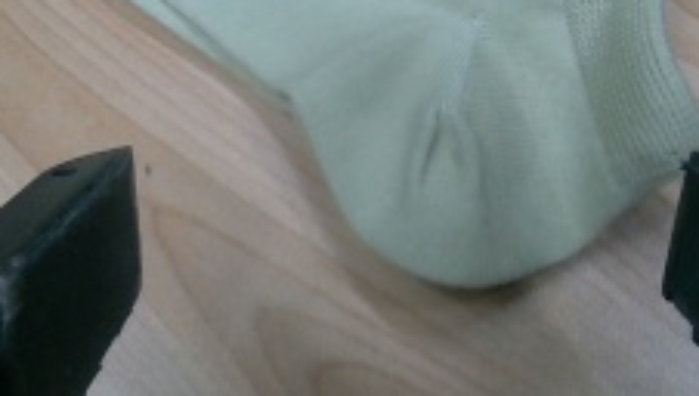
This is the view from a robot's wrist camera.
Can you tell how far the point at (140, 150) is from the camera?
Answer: 14 centimeters
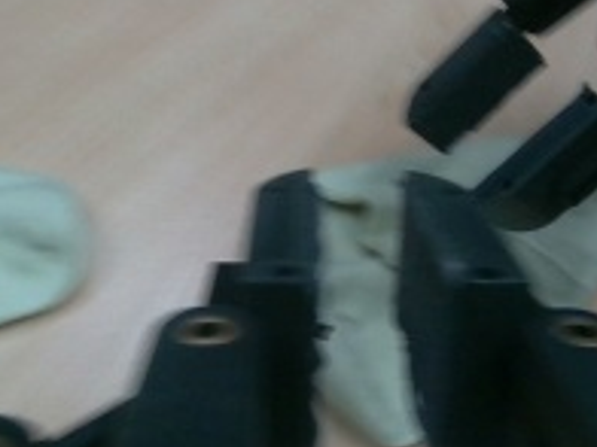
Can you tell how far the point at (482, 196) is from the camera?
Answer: 17 centimeters
